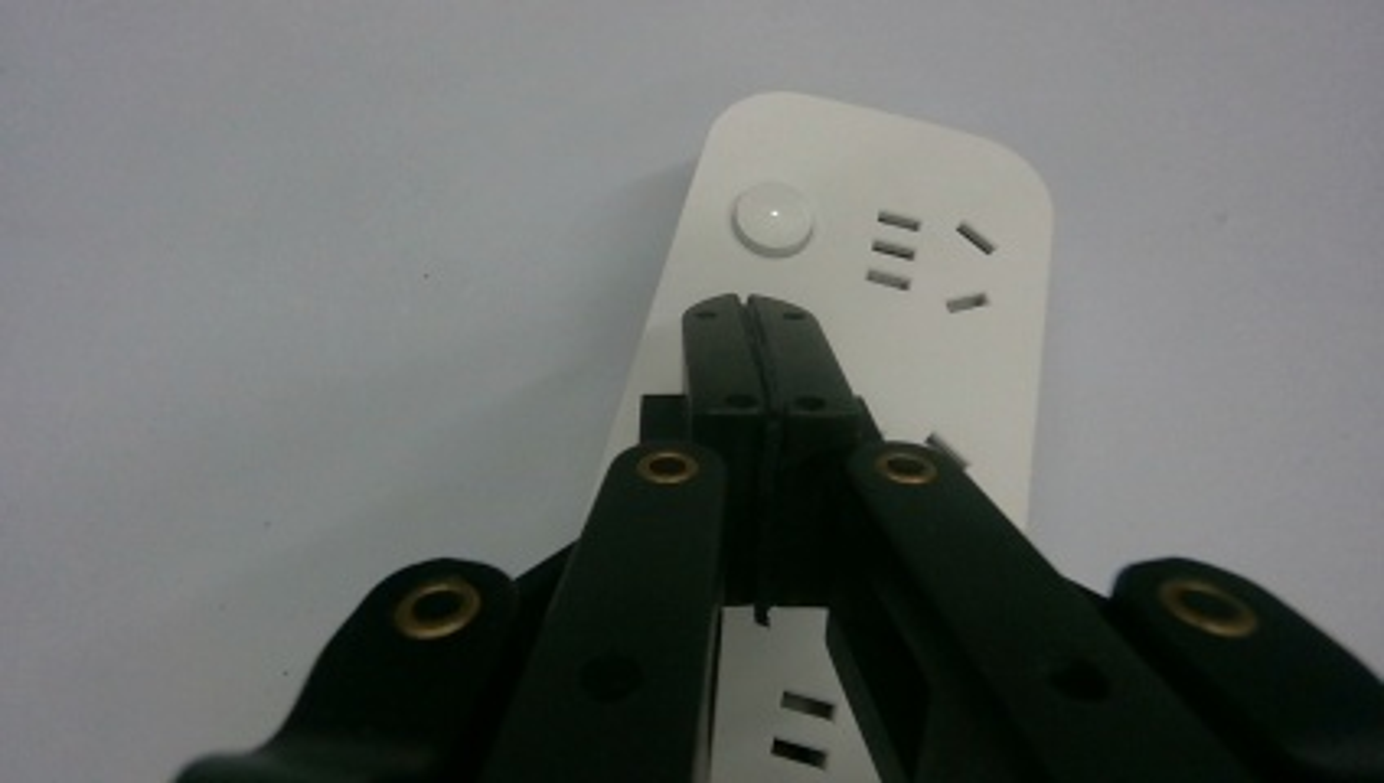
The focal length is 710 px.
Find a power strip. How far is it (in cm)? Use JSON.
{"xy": [866, 216], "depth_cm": 13.4}
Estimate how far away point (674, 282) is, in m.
0.128
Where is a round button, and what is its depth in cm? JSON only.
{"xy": [771, 220], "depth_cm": 13.1}
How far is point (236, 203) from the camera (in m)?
0.165
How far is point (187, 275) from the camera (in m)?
0.157
